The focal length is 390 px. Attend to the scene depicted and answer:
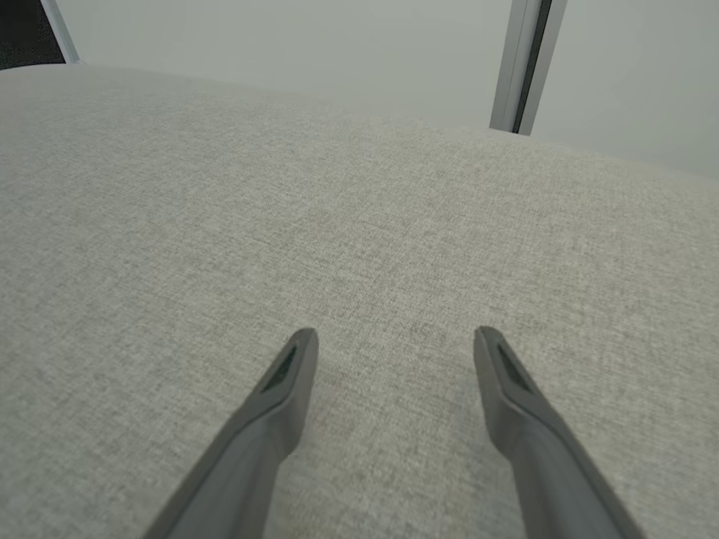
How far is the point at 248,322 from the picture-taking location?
125mm

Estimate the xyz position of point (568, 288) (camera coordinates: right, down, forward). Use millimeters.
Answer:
(77, 7, 137)

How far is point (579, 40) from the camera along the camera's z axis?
496 millimetres

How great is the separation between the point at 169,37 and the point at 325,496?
0.962 meters

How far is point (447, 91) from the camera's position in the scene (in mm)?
615

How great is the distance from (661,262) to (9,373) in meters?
0.233

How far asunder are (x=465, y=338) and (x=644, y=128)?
566 millimetres

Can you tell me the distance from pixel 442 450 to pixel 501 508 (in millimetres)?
18

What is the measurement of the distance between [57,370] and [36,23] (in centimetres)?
210.4

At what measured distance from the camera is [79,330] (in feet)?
0.412

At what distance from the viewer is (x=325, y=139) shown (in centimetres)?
24.5

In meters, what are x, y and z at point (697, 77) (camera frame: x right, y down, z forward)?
(0.412, -0.237, 0.451)

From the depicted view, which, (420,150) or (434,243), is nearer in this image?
(434,243)

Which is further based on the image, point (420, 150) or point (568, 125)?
point (568, 125)

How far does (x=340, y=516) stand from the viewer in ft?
0.268

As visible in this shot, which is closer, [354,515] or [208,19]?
[354,515]

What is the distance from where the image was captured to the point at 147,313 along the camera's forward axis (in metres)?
0.129

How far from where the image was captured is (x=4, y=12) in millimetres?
1492

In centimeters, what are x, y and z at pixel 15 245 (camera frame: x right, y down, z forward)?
(-13.8, -0.9, 16.2)

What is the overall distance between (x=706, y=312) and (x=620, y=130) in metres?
0.506

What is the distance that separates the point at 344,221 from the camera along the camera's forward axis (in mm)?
169

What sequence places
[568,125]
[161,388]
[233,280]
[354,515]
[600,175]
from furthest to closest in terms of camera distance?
[568,125] → [600,175] → [233,280] → [161,388] → [354,515]

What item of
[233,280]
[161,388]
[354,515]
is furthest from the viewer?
[233,280]
